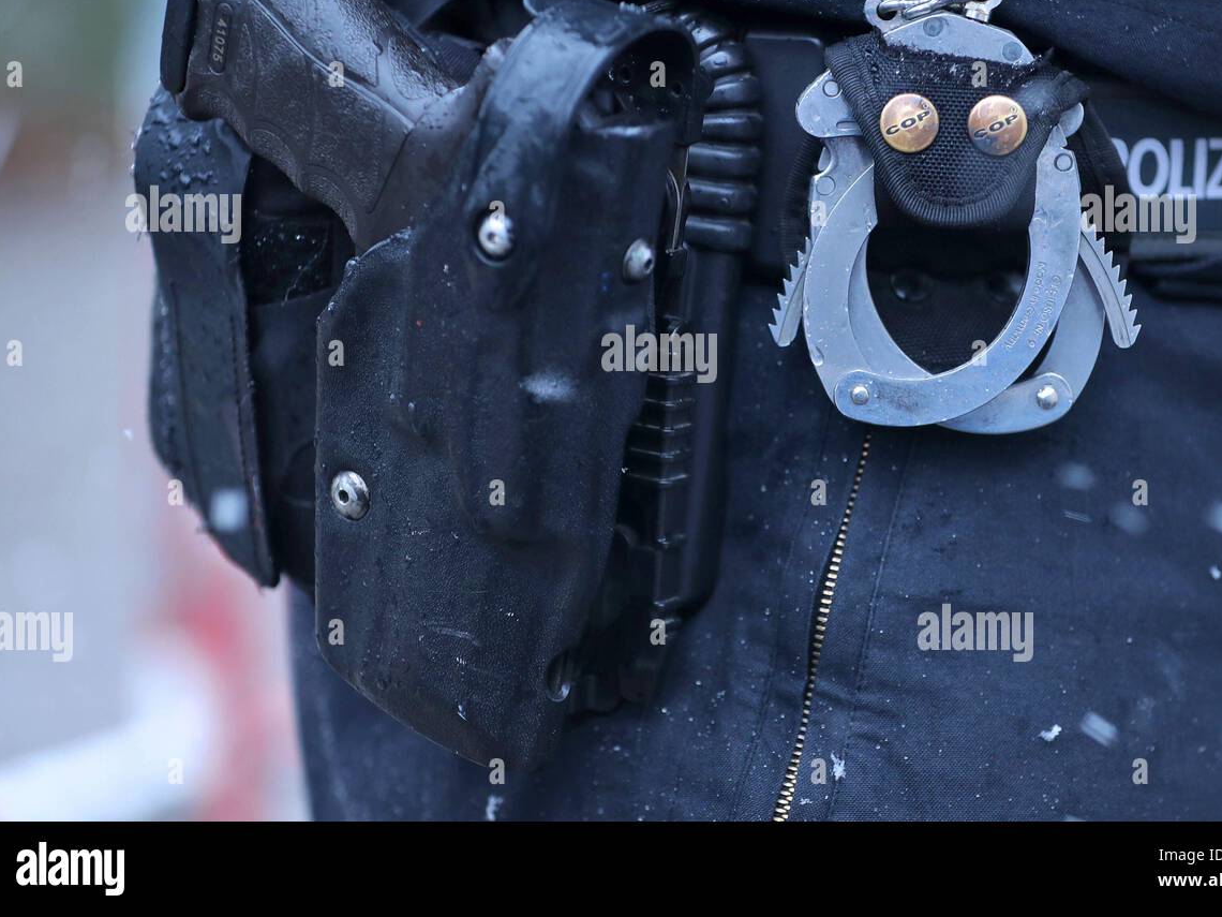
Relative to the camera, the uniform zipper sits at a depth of 22.0 inches.
